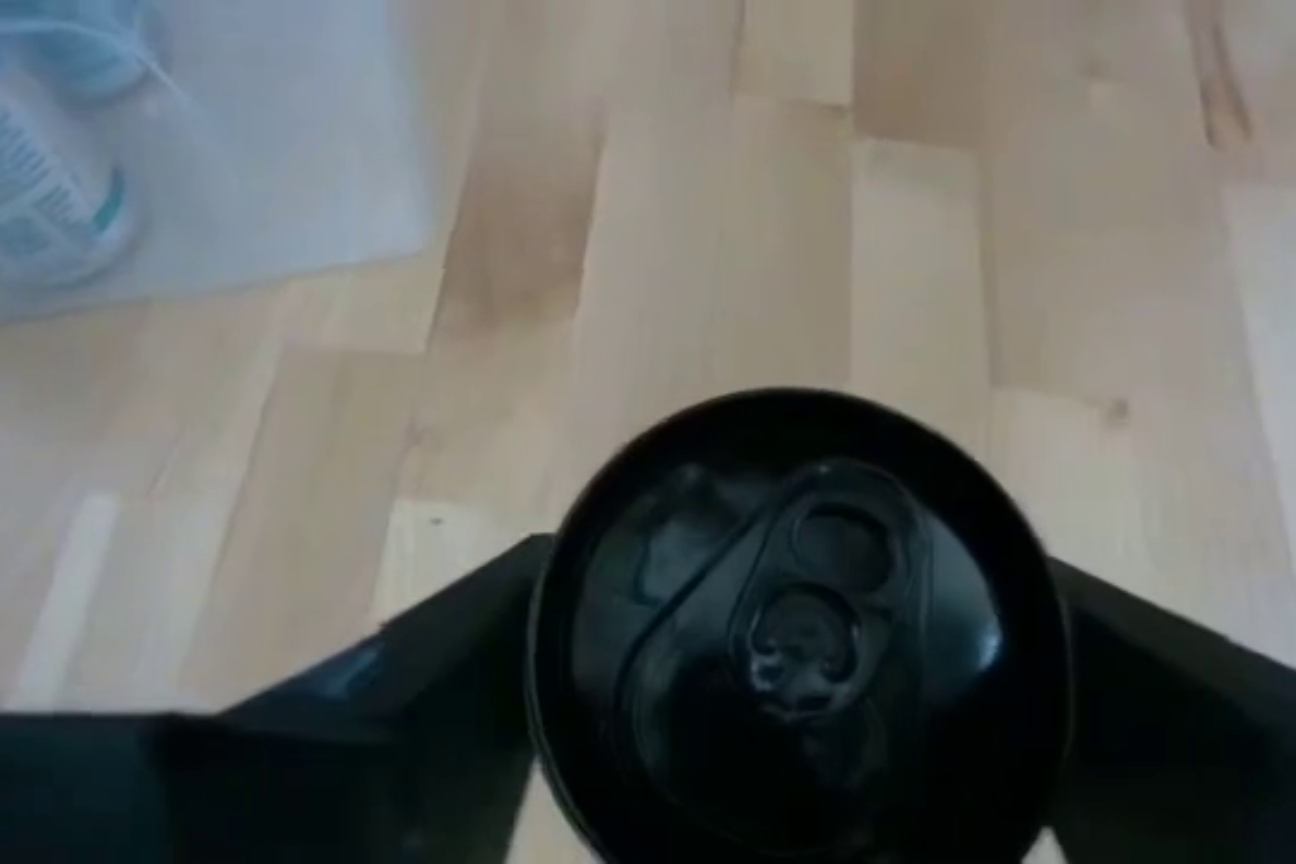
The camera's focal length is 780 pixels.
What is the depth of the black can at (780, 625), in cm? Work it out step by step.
True span ≈ 5.7 cm
Endpoints: (531, 627), (1064, 624)
Span in pixels = √((1064 - 531)² + (627 - 624)²) = 533 px
Distance from the camera = focal length · true span / span in pixels = 780 · 5.7 / 533 = 8.3 cm
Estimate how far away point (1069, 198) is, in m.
0.296
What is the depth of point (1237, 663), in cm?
6.8
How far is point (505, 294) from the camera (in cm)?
27.1
